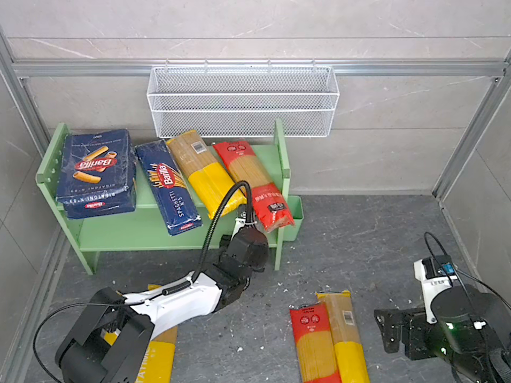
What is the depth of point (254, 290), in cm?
101.0
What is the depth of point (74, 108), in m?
1.03
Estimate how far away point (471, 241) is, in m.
1.12
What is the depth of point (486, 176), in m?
1.06
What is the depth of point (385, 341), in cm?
58.1
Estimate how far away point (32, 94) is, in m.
1.00
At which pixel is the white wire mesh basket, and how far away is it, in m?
(178, 108), 0.952 m
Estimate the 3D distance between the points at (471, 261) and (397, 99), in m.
0.52
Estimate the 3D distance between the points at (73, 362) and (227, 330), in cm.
48.7
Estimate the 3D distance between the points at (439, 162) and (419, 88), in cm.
28.6
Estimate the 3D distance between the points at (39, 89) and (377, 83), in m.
0.86
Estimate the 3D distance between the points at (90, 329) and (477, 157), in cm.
110.2
